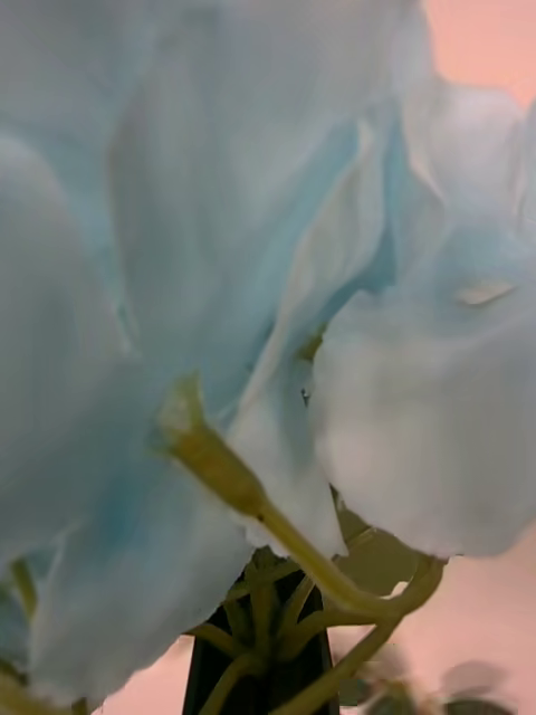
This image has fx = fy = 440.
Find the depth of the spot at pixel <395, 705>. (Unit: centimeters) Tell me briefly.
Estimated at 33.0 cm.
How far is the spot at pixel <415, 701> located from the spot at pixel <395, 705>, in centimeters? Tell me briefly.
1.6 cm
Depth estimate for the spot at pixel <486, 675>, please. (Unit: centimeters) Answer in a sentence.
I'd say 31.1 cm.
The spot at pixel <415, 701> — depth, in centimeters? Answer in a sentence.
That's 32.7 cm.
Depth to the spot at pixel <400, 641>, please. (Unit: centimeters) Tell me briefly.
32.5 cm or so.
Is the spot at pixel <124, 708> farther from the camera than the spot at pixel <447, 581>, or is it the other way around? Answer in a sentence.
The spot at pixel <124, 708> is the more distant one.
